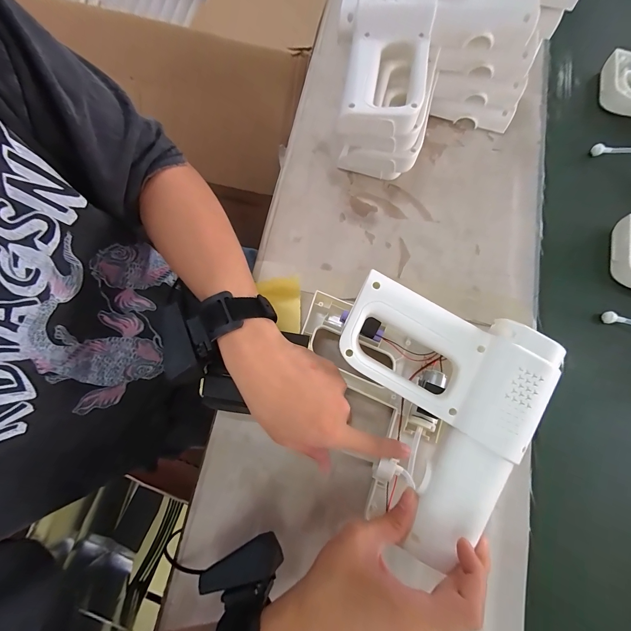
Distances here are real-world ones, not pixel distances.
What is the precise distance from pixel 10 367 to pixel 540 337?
411mm

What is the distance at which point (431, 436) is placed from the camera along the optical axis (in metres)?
0.314

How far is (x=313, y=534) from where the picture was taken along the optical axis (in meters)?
0.315

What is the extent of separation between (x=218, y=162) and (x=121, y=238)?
307 millimetres

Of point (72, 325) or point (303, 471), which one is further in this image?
point (303, 471)

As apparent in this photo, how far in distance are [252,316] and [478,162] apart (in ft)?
1.231

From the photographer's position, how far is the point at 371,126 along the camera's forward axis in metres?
0.325

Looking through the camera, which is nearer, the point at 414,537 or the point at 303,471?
the point at 414,537

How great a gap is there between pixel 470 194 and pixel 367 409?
1.004 feet

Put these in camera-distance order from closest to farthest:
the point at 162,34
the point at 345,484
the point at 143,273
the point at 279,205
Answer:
the point at 345,484 → the point at 143,273 → the point at 279,205 → the point at 162,34

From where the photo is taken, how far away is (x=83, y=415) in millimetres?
315

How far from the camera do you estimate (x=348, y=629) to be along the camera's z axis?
215mm

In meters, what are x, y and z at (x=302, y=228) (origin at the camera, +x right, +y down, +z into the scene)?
(-0.016, -0.112, 0.397)

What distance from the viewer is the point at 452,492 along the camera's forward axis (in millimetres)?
253

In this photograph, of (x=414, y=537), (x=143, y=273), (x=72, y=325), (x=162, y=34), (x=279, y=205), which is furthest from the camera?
(x=162, y=34)

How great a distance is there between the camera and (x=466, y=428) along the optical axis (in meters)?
0.255

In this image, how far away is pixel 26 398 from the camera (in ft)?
0.803

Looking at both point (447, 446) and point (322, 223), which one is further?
point (322, 223)

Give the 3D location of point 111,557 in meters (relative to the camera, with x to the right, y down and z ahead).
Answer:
(-0.605, 0.716, 0.923)

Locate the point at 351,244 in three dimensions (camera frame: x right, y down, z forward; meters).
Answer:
(0.046, -0.089, 0.393)

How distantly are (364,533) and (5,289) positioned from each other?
0.324m

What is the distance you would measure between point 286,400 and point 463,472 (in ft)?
0.510

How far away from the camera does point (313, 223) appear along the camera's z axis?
39.8cm
